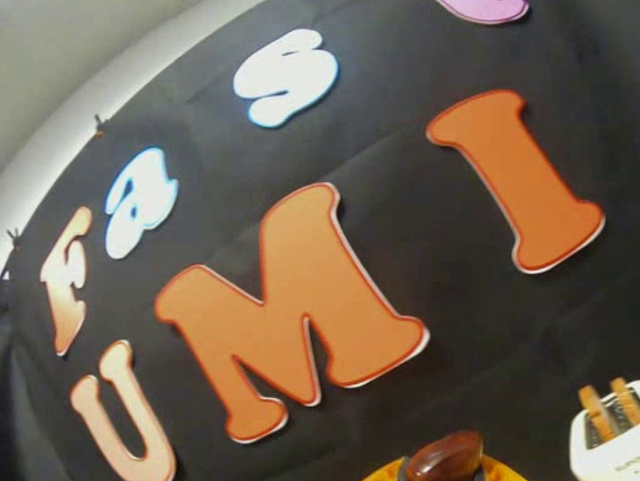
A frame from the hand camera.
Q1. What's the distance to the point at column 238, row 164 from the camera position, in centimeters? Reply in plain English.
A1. Measured from the camera, the point at column 238, row 164 is 66.1cm away.

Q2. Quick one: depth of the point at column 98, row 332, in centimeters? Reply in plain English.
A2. Seen from the camera, the point at column 98, row 332 lies at a depth of 67.8cm.

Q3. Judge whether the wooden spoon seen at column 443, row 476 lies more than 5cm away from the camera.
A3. Yes

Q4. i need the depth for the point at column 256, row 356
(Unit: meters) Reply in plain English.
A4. Relative to the camera, the point at column 256, row 356 sits at a depth of 0.549m.

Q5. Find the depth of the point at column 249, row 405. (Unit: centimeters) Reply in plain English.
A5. Relative to the camera, the point at column 249, row 405 sits at a depth of 54.0cm.

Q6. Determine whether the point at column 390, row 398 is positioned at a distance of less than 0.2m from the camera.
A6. No

